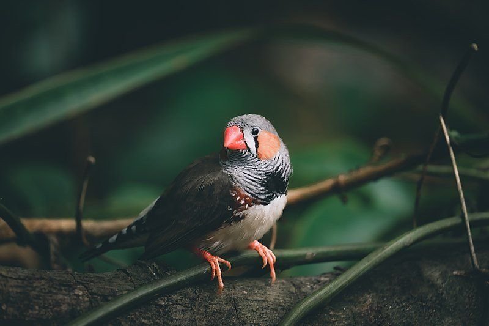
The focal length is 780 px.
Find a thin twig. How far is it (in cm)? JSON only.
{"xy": [438, 129], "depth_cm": 36.2}
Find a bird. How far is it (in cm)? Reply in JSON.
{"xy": [217, 200], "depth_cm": 32.4}
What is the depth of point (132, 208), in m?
0.463
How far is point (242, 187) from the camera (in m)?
0.326
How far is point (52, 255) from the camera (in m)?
0.367
